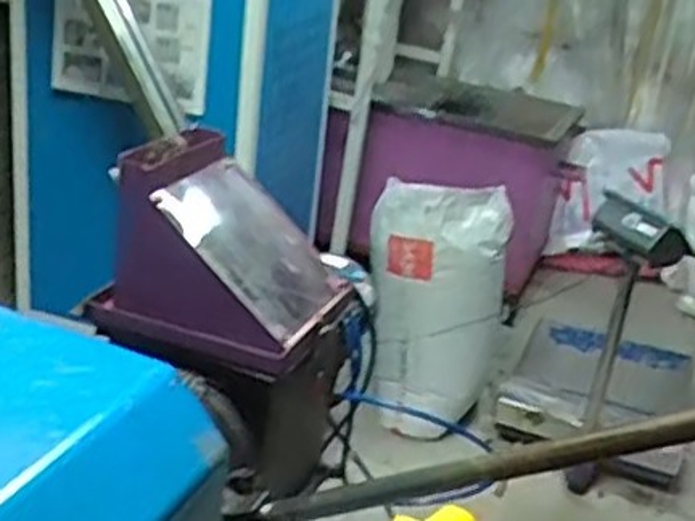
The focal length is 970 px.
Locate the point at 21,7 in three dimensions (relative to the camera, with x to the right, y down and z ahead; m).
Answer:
(-0.833, -0.648, 2.456)

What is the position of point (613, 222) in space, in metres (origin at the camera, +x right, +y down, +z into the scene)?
(0.590, -0.084, 2.165)

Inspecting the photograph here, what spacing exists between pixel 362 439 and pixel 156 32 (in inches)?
47.59

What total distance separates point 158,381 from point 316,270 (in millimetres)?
550

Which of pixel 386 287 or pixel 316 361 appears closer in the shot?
pixel 316 361

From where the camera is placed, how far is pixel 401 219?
243.5 cm

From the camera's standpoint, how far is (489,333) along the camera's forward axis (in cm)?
281.5

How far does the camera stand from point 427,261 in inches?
95.98

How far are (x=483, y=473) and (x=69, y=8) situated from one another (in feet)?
5.991

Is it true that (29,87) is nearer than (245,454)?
No

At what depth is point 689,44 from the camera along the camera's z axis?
249.0 cm

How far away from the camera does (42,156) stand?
8.678 feet

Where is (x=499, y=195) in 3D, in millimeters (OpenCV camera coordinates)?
(381, -163, 2438)

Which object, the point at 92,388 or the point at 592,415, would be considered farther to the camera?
the point at 592,415

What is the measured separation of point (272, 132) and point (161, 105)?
1.454 feet

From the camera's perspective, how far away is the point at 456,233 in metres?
2.506

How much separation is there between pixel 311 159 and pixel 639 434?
211.1 centimetres

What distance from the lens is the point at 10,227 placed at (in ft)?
8.928

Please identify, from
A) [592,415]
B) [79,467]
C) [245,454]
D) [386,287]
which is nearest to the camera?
[79,467]

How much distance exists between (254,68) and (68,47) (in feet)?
1.603

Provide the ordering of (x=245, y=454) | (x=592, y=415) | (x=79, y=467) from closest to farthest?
(x=79, y=467) → (x=245, y=454) → (x=592, y=415)

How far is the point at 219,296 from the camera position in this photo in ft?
3.683

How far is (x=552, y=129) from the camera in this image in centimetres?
285.5
